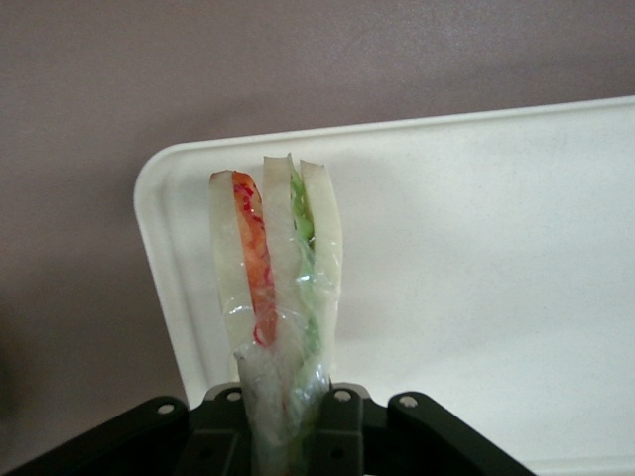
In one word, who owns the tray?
Unknown
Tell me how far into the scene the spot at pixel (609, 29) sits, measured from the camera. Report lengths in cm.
18.8
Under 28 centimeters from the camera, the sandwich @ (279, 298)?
Yes
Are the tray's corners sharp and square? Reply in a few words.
No, they're rounded
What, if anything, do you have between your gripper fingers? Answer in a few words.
A wrapped sandwich
